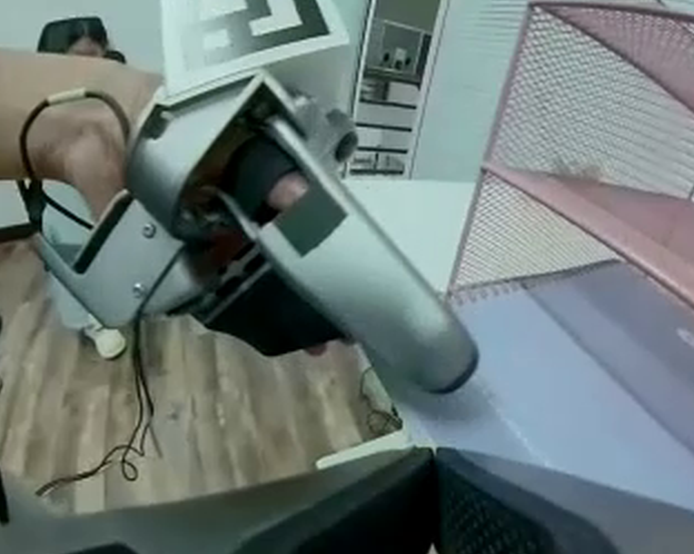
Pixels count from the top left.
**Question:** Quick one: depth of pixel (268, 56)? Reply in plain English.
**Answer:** Maybe 11.1 cm.

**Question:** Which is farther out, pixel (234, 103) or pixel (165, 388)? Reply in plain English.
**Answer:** It's pixel (165, 388).

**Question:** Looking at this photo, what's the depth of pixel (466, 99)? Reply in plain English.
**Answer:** 96.4 cm from the camera.

